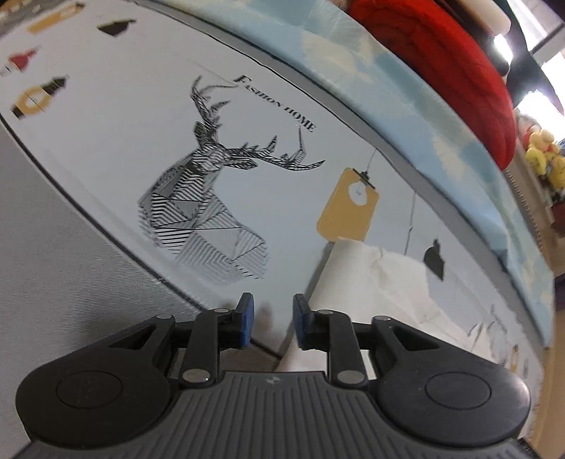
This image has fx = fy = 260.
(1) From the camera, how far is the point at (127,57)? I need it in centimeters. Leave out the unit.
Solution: 24.9
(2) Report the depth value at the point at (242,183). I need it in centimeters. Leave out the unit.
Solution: 25.1
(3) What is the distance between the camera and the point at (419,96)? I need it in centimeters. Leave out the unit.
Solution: 45.8
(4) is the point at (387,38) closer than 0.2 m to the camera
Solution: no
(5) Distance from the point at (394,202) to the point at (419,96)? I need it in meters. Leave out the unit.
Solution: 0.323
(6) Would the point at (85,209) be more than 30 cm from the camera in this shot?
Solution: no
